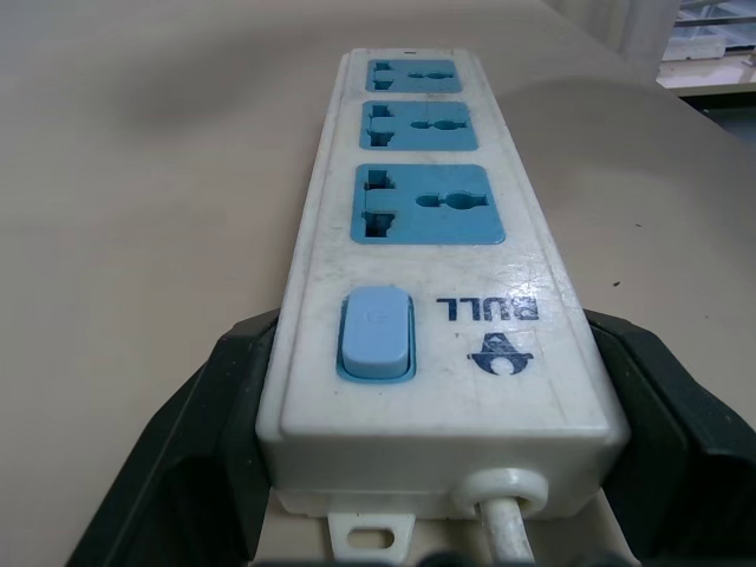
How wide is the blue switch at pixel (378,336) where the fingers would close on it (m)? 0.012
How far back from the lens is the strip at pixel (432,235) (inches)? 4.0
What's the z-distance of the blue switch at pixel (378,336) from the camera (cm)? 7.6
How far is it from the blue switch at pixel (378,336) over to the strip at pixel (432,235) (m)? 0.033
